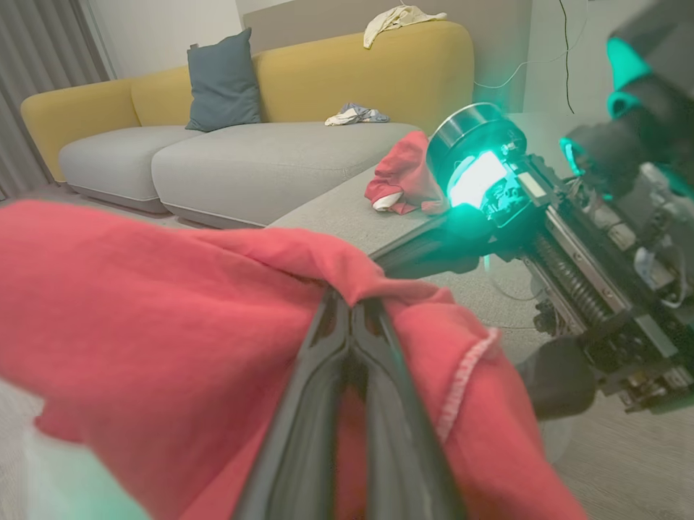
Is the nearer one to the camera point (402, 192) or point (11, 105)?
point (402, 192)

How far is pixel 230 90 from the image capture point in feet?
5.715

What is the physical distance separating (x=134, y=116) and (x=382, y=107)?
2.035m

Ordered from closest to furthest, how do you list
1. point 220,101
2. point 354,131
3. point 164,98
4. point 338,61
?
point 354,131 → point 338,61 → point 220,101 → point 164,98

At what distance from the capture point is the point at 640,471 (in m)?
0.521

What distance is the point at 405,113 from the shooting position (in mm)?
1398

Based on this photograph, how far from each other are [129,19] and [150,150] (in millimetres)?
1890

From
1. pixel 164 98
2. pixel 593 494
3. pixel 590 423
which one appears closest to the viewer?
pixel 593 494

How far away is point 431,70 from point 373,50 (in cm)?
26.5

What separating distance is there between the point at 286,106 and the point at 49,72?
100.59 inches

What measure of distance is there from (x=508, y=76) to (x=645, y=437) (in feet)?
4.365

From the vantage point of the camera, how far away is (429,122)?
1355mm

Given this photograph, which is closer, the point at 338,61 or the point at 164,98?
the point at 338,61

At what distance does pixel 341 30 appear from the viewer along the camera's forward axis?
1.683 metres

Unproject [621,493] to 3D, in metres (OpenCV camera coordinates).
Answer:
(0.407, 0.348, 0.500)

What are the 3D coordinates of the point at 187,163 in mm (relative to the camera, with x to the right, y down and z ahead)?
(-638, -384, 1422)

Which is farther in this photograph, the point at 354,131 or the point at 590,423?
the point at 354,131

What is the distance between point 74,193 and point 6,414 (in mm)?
2080

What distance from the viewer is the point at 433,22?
52.38 inches

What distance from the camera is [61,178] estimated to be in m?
2.392

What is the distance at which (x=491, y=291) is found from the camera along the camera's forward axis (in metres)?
0.410

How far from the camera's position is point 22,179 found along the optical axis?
9.195ft

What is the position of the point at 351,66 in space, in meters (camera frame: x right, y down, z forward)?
(0.016, -0.805, 1.443)
